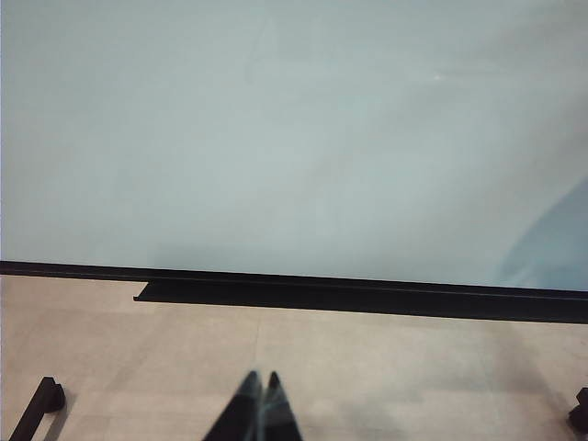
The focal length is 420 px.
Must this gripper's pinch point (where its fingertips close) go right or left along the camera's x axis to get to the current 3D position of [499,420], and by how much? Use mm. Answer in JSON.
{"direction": "right", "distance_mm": 214}

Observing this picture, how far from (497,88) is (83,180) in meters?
0.514

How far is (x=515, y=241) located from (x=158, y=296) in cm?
49.2

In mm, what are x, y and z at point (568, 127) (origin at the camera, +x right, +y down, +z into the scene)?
(306, -108, 481)

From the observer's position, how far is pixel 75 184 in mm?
547

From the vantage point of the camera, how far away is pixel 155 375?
0.467 m

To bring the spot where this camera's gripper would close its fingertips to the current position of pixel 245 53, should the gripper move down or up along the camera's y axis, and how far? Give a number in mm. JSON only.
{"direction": "up", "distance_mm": 219}

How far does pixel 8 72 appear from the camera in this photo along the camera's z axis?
47.1cm

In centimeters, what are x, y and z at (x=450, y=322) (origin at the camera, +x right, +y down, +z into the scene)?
(19.2, 13.1, 54.1)

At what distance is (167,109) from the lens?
489 millimetres

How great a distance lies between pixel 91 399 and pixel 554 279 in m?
0.614

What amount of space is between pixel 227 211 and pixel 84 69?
0.231 m

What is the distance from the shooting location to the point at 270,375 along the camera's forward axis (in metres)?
0.470

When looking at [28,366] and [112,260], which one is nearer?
[28,366]

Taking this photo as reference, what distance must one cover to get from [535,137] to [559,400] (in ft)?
0.969

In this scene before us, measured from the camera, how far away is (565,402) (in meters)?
0.454

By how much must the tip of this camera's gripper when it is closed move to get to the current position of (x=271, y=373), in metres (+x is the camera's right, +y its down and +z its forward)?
(-0.025, 0.134, 0.377)

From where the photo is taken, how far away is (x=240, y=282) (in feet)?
1.957

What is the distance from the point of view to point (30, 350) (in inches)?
19.28

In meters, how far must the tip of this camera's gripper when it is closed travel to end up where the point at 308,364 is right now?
0.411

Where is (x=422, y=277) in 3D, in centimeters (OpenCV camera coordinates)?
(17.6, 8.2, 60.9)

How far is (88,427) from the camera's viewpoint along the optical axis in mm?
414

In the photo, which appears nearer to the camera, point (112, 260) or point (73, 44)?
point (73, 44)

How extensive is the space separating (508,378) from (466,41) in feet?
1.229
